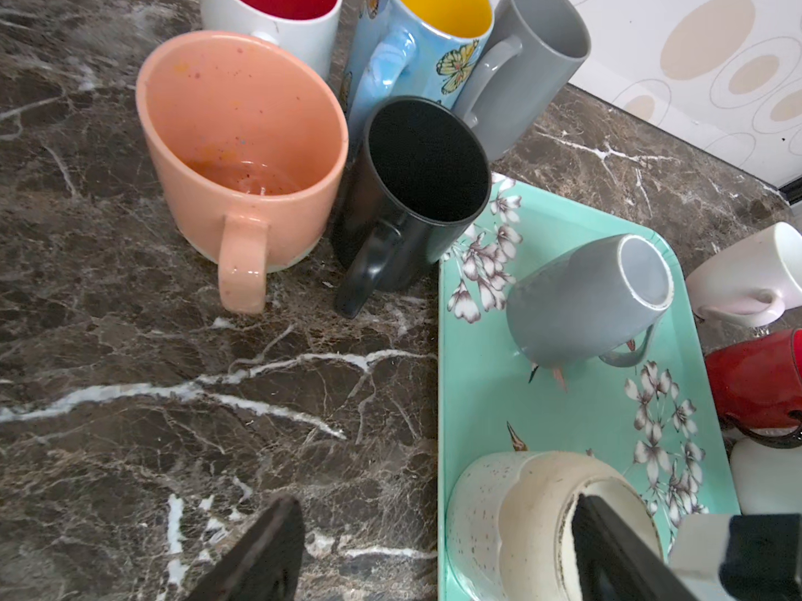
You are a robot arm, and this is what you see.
Is the gripper going to be short of the grey mug @ 599,295 even after moving 7 cm in the direction it points?
Answer:
yes
Is the gripper going to be short of the red mug @ 775,379 even after moving 11 cm in the direction it points?
Answer:
yes
Is the gripper going to be short of the orange mug @ 240,113 even after moving 9 cm in the direction it points?
Answer:
yes
Is the gripper going to be short of the tray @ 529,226 even after moving 20 cm in the direction it points?
Answer:
yes
Up-down offset from the TCP line to the orange mug @ 240,113, per the wrist camera? Measure in centimetres. A rough figure will do.
Answer:
9 cm up in the tool frame.
